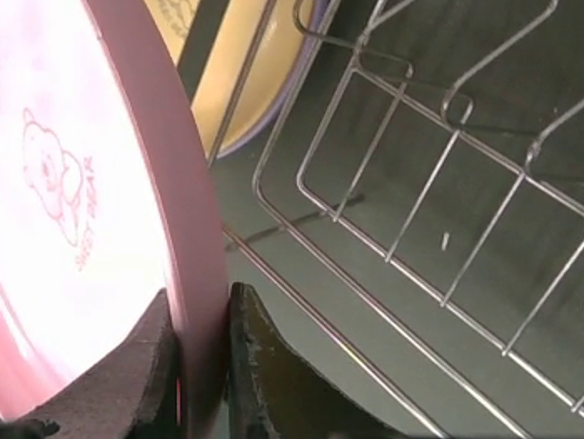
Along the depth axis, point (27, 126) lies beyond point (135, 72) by 8 cm.
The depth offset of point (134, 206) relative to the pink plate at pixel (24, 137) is -4 cm.
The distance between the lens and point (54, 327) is 21 cm.
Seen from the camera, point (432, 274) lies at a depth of 30 cm.
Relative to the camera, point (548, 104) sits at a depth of 26 cm.
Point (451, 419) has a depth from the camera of 31 cm.
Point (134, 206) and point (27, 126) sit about 6 cm from each other.
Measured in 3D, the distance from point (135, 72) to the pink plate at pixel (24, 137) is 10 cm.
